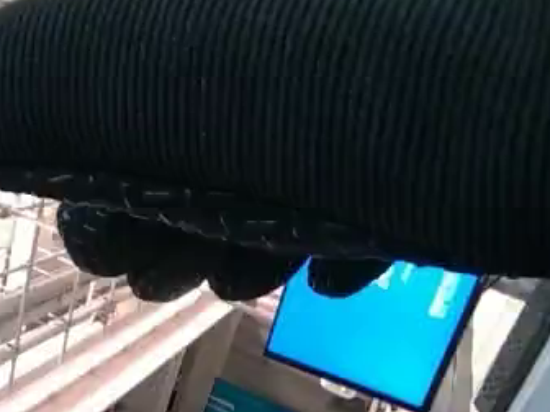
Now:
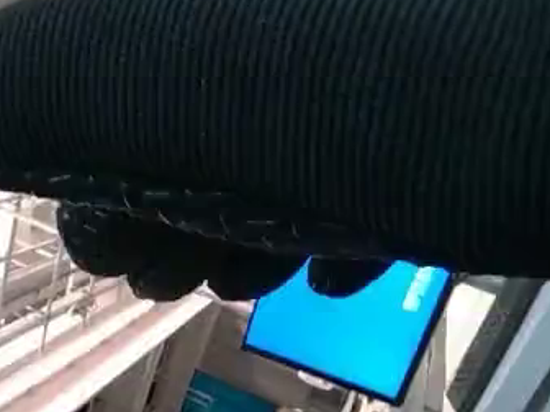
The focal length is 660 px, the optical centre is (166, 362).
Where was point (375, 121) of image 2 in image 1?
on the gripper
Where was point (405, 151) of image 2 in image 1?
on the gripper
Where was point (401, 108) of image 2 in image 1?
on the gripper
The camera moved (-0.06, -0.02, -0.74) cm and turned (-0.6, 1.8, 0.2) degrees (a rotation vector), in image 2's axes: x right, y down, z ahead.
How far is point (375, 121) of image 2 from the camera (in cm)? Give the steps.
Same point in image 1: it moves with the camera, so can't triangulate
Estimated depth ≈ 5.6 cm
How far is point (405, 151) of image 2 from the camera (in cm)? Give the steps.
Same point in image 1: it moves with the camera, so can't triangulate
Estimated depth ≈ 5.5 cm
